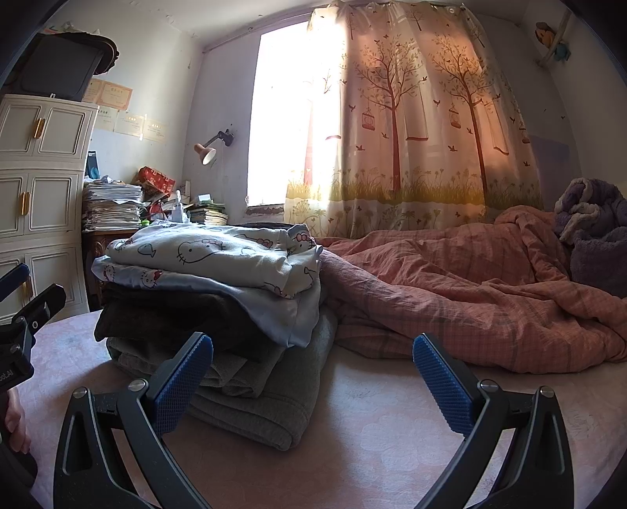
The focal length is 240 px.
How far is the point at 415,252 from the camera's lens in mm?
549

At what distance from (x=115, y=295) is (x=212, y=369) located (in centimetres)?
15.6

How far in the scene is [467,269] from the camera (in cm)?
53.3

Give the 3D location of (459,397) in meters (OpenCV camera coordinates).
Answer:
(0.051, 0.047, 0.064)

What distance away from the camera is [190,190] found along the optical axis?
1.608 meters

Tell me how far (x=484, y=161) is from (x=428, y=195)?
41.1 cm

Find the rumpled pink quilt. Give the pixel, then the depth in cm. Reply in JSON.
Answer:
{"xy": [470, 290], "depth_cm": 34.0}

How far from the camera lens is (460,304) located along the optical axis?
1.045 ft

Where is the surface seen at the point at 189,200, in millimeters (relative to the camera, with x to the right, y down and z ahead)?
(-921, -474, 1580)

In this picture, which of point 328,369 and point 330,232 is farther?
point 330,232

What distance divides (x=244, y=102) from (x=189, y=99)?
2.160 ft

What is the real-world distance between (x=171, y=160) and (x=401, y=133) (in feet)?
5.360

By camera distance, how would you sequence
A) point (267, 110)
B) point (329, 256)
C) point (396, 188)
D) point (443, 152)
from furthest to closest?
point (267, 110), point (396, 188), point (443, 152), point (329, 256)

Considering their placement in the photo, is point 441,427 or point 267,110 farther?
point 267,110

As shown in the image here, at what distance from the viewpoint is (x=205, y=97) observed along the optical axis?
1.502 meters

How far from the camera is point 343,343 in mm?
373

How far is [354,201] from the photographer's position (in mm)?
1170

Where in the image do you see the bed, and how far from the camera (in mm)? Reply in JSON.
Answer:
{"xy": [392, 431], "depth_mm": 181}

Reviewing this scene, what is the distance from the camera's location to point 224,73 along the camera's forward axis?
55.89 inches
